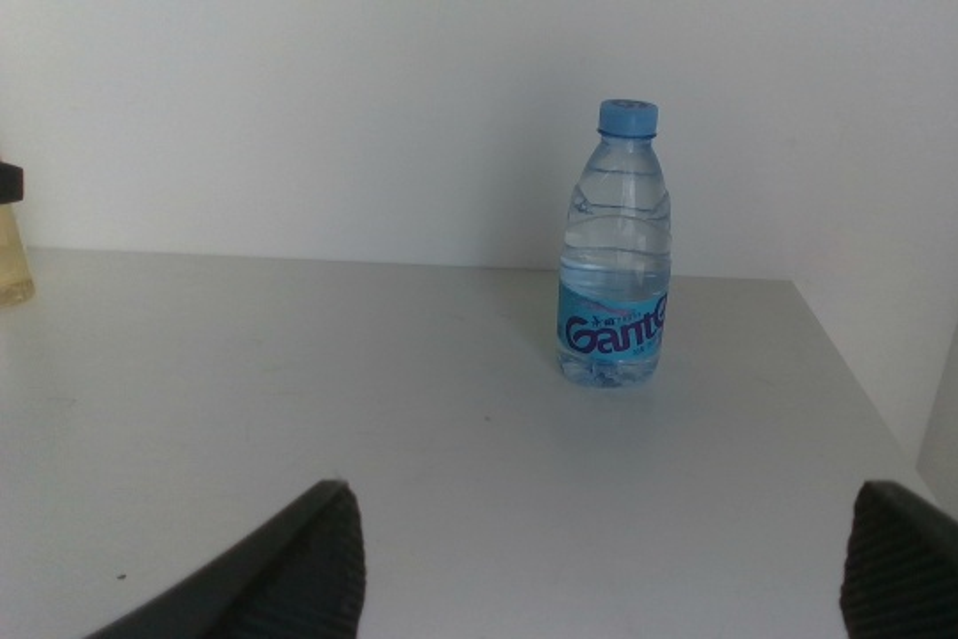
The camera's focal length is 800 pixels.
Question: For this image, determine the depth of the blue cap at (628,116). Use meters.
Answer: 0.457 meters from the camera.

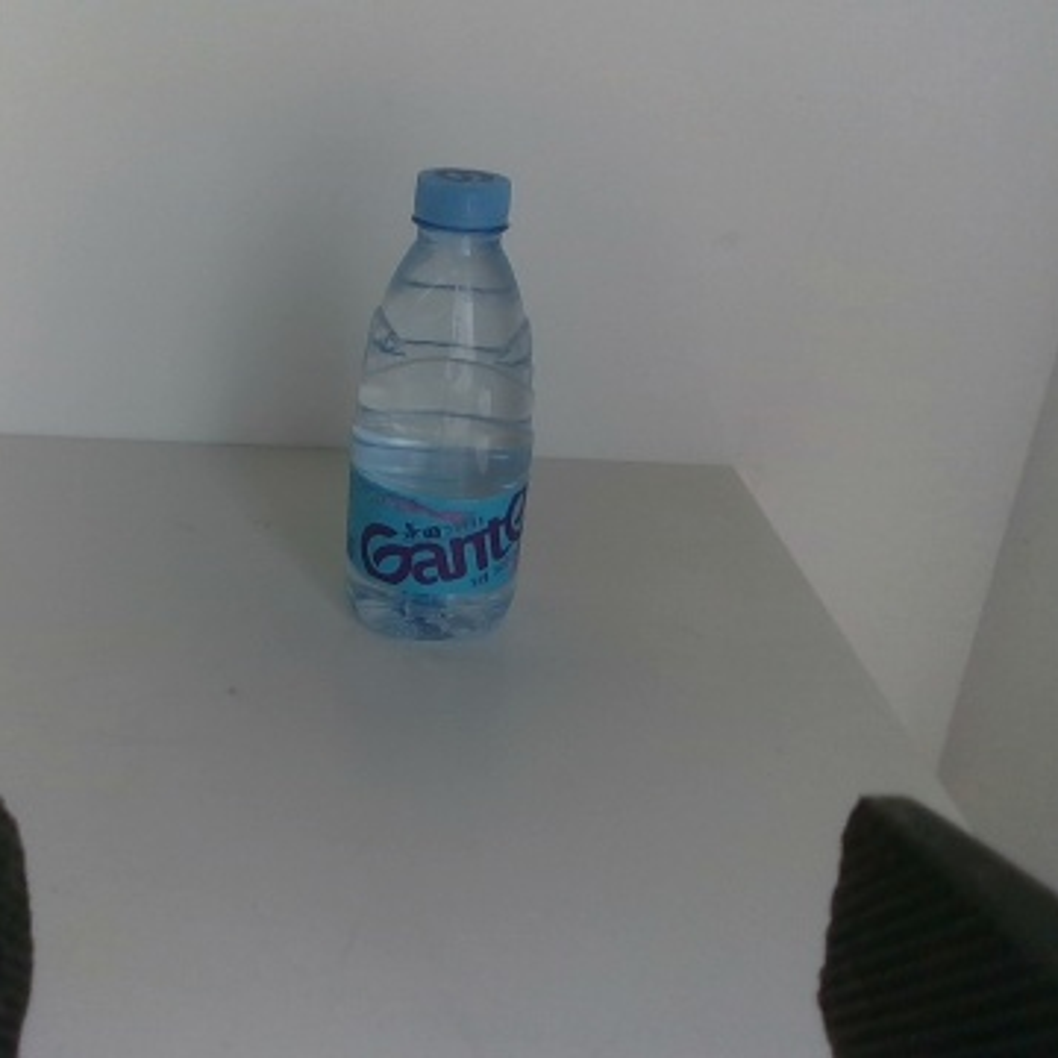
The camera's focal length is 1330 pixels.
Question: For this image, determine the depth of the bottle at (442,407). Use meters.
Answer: 0.472 meters from the camera.

